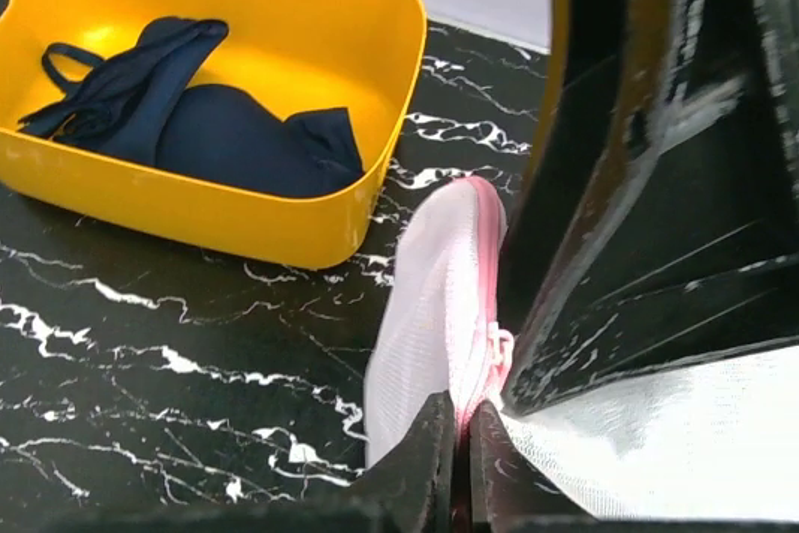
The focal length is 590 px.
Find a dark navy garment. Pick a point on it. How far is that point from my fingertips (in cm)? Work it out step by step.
Where the fingertips would meet: pixel (467, 416), depth ≈ 14.9 cm
Dark navy garment: pixel (135, 111), depth ≈ 39.1 cm
Forward = object depth - fingertip depth = 39.1 - 14.9 = 24.2 cm
Right of the fingertips ≈ -22.9 cm
Down from the fingertips ≈ -17.5 cm
Total distance = √(forward² + right² + down²) = √(24.2² + (-22.9)² + (-17.5)²) = 37.6 cm
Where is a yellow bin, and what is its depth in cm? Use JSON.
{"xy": [314, 42], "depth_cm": 47.0}
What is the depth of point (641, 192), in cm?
12.1
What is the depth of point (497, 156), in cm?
51.1
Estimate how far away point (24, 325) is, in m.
0.399
